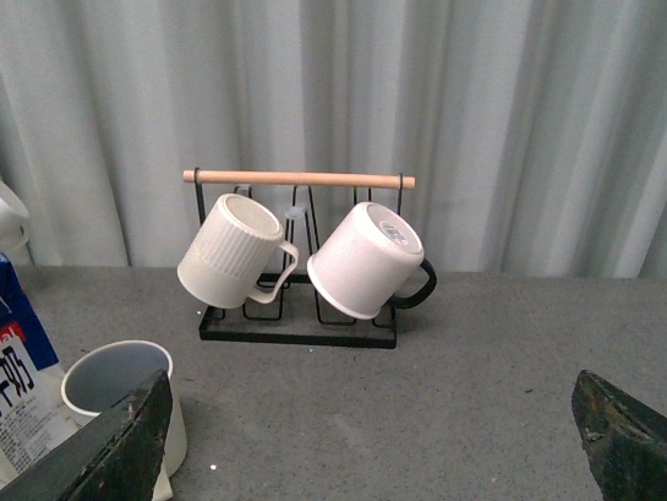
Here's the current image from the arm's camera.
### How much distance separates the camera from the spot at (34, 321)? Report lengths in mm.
Close to 298 millimeters.

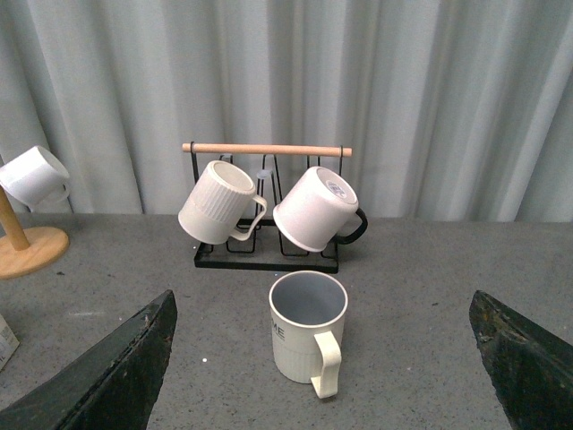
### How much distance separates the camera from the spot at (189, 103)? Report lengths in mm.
Close to 595 millimeters.

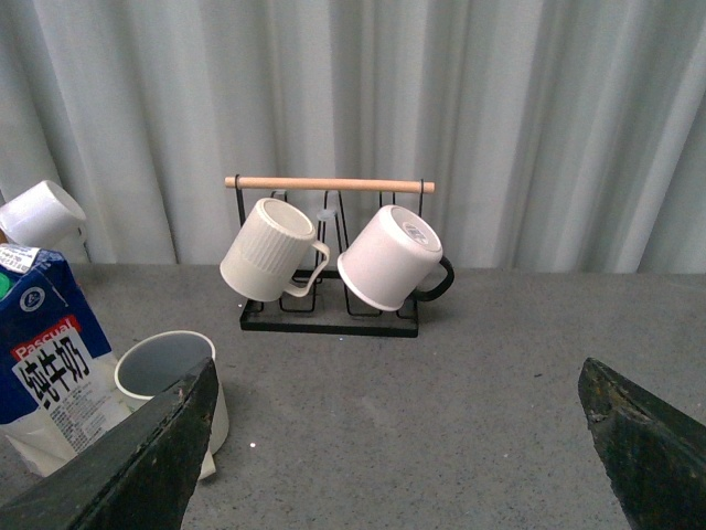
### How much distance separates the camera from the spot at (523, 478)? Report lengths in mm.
Close to 384 millimeters.

